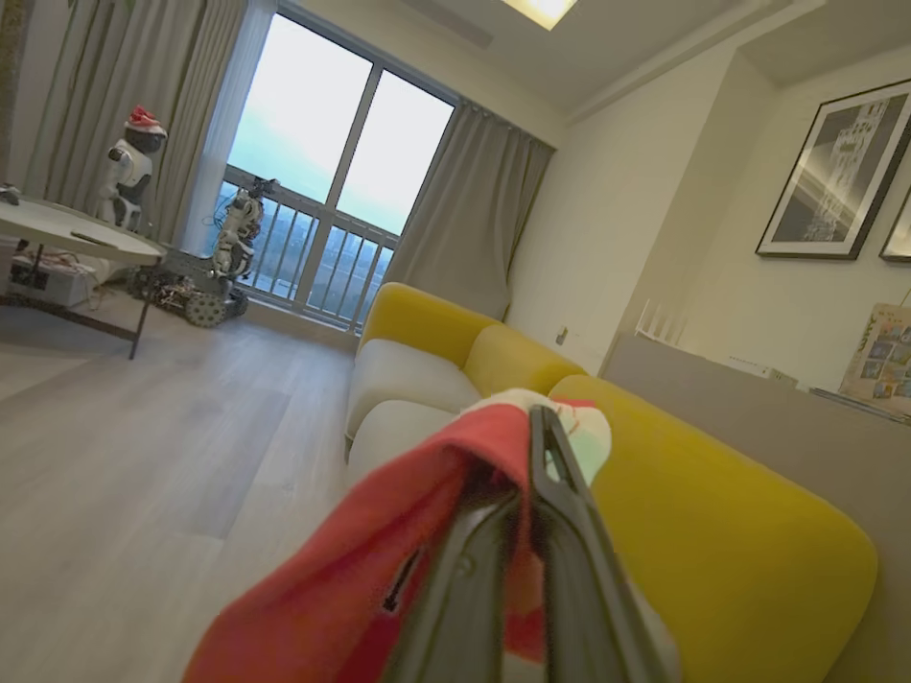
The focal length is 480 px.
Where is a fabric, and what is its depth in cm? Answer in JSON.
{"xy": [451, 260], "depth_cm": 367.6}
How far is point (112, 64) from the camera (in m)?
2.862
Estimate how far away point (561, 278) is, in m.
2.924
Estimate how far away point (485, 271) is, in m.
3.701
